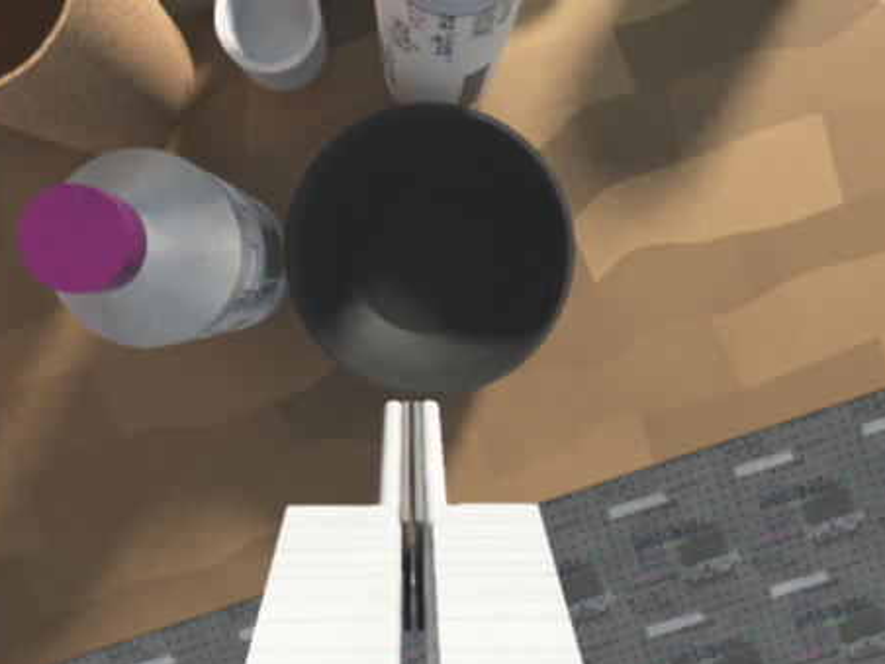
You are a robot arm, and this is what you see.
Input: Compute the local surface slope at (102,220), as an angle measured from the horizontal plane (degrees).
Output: 0
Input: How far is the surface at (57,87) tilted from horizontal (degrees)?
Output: 88
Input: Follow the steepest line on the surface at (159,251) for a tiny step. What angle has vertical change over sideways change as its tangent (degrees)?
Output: 55
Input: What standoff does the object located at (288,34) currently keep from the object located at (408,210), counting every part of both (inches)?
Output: 1.7
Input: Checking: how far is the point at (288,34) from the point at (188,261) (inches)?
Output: 6.3
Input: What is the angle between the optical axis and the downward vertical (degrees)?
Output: 4
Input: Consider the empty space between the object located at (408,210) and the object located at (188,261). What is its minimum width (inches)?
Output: 0.2
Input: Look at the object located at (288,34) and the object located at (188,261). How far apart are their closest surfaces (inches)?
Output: 2.0
